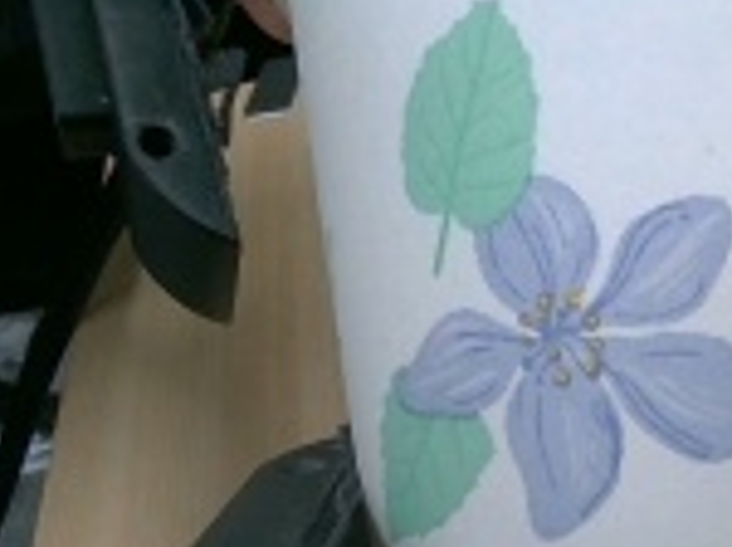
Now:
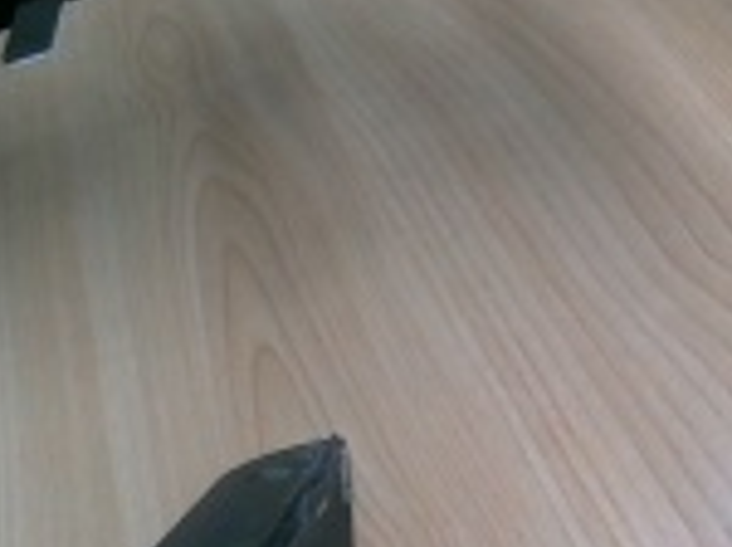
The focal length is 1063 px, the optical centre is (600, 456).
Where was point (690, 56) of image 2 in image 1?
out of view
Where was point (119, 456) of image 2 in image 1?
hidden
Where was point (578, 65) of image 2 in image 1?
out of view
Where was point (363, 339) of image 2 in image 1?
hidden
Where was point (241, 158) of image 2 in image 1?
hidden
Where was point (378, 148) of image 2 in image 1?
hidden
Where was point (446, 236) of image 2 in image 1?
hidden
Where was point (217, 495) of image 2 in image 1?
on the gripper
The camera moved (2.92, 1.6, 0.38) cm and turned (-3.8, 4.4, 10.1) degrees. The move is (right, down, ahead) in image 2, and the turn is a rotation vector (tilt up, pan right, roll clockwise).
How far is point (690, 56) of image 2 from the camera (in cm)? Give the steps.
In image 1: out of view, so can't triangulate
Depth by eye ≈ 32.9 cm
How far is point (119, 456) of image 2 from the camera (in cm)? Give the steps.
In image 1: hidden, so can't triangulate
Depth by eye ≈ 27.9 cm
